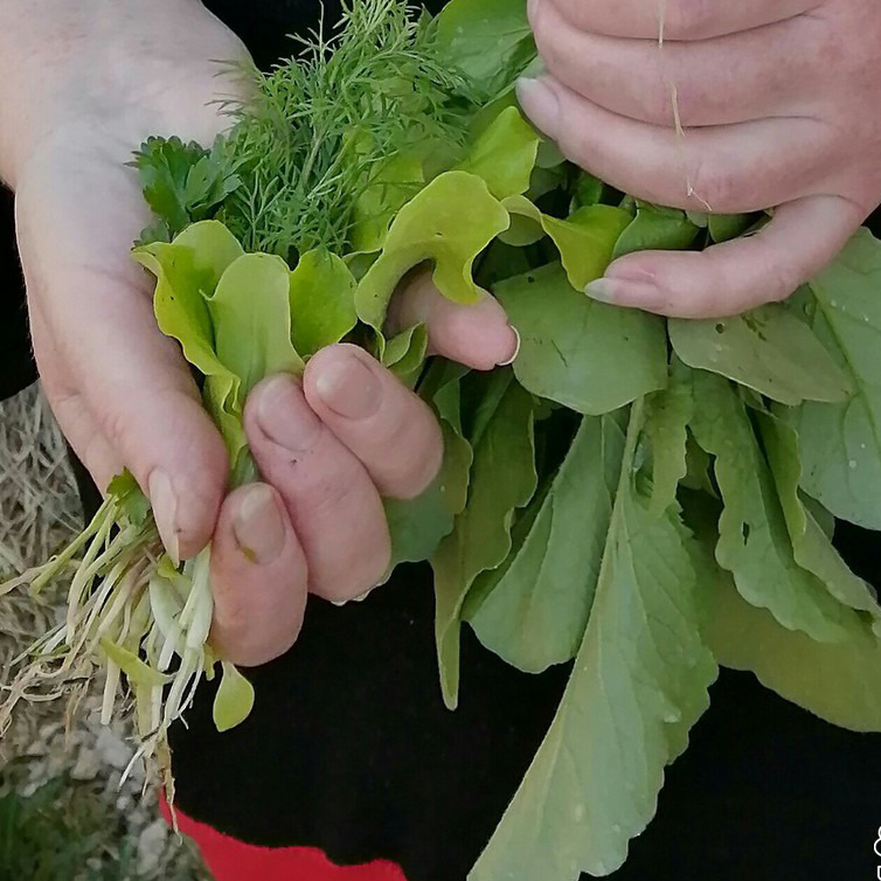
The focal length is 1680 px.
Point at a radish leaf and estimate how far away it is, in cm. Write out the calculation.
Pixel: (483, 513)
Edges: (443, 701), (517, 383)
Apparent size = √((517 - 443)² + (701 - 383)²) = 326 px
Actual size ≈ 9.7 cm
Depth = focal length · actual size / apparent size = 1680 · 9.7 / 326 = 50.0 cm
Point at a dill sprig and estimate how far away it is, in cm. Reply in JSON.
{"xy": [338, 119], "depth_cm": 46.7}
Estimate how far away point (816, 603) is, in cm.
49.1
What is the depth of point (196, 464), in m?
0.42
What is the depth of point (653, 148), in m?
0.43
